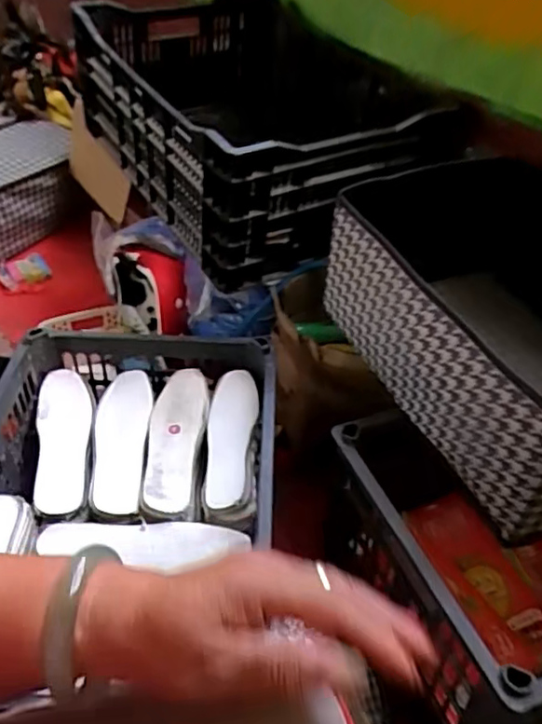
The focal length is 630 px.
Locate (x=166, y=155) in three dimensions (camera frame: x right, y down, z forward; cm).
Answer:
(-16.5, -32.5, 98.6)

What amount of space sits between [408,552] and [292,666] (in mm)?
405

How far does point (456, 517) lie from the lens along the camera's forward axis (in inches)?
34.85

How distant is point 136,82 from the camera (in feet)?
3.416

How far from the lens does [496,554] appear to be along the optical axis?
84.3cm

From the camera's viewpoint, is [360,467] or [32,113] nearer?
[360,467]

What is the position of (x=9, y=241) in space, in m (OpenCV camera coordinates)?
(-0.668, -0.307, 1.600)

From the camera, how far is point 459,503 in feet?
2.958

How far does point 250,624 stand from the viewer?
266 mm

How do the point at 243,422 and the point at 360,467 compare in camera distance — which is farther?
the point at 243,422

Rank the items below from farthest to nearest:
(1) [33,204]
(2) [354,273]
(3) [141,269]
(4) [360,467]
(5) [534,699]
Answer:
(1) [33,204]
(3) [141,269]
(2) [354,273]
(4) [360,467]
(5) [534,699]

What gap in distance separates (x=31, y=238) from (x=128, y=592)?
1560 millimetres

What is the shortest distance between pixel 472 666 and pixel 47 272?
129.3 cm

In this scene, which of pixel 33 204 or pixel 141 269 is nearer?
pixel 141 269

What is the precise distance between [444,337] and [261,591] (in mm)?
420

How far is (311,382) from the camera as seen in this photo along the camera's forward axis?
915 millimetres

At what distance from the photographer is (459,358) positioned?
61.4 cm

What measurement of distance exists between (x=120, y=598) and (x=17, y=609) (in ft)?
0.187

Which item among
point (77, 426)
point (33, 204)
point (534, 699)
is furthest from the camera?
point (33, 204)

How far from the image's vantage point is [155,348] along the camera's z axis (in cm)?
88.0

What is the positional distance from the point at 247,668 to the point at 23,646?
0.116m

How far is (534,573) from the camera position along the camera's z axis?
0.831 meters

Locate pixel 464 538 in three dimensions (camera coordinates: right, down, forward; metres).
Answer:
(0.264, 0.241, 0.864)
